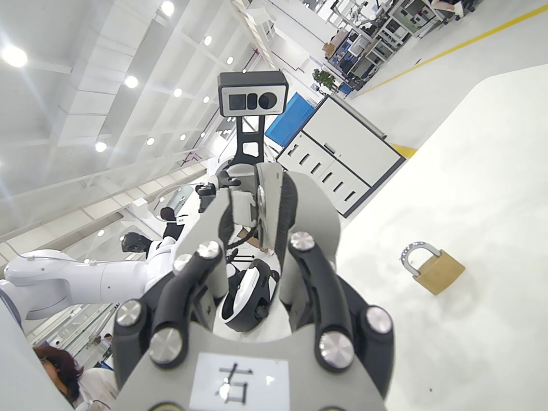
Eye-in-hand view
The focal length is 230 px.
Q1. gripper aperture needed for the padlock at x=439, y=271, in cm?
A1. 4.3 centimetres

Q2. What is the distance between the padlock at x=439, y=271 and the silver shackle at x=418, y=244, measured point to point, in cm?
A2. 3.8 centimetres

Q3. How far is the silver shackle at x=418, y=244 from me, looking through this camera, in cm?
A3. 24.0 centimetres

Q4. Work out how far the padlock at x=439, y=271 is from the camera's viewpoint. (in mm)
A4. 238 millimetres

